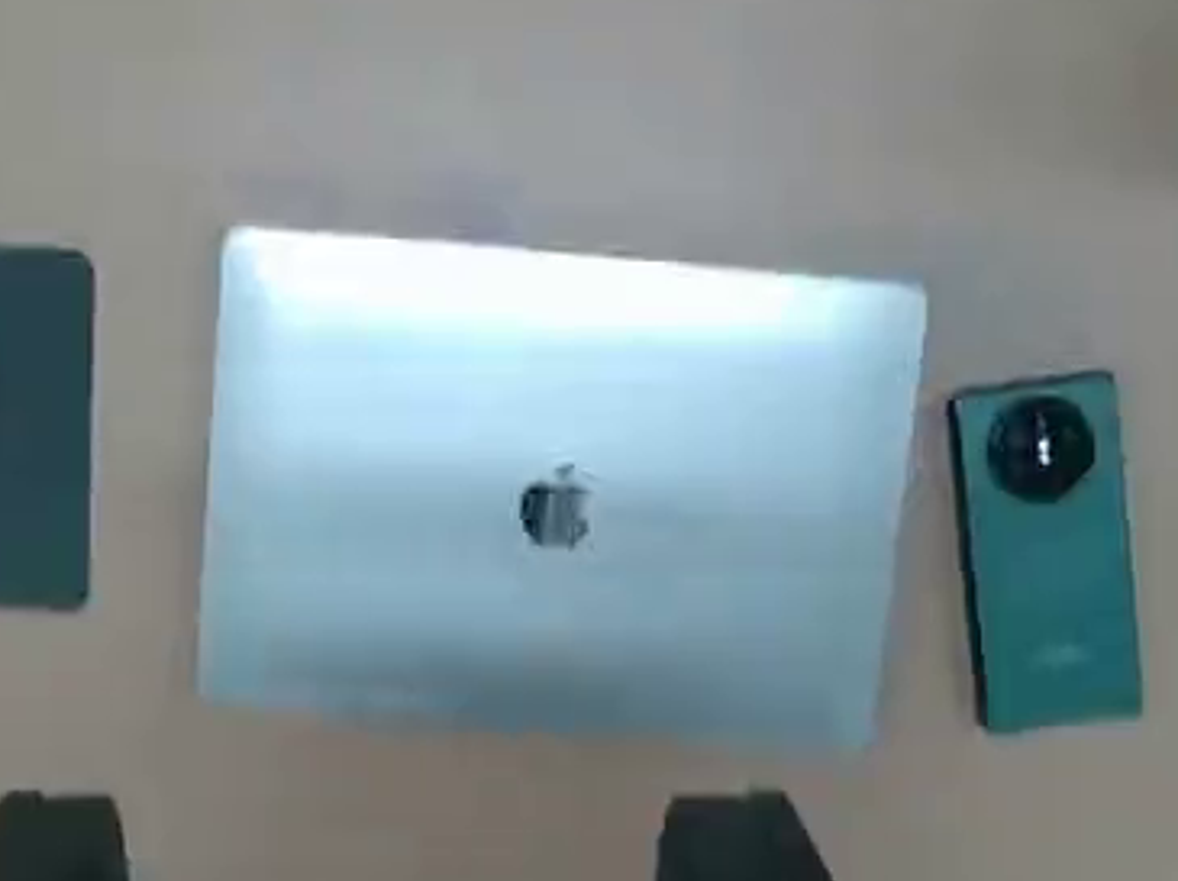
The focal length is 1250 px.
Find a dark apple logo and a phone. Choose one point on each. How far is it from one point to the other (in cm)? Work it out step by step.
Dark apple logo: at (553, 505), depth ≈ 54.8 cm
Phone: at (1034, 440), depth ≈ 53.4 cm
Offset across the image ≈ 20.8 cm
Depth offset = 54.8 - 53.4 = 1.4 cm
Total distance = √(offset across the image² + depth offset²) = √(20.8² + 1.4²) = 20.8 cm
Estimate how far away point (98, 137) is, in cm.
54.3
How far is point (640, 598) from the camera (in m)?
0.55
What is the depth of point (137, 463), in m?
0.56
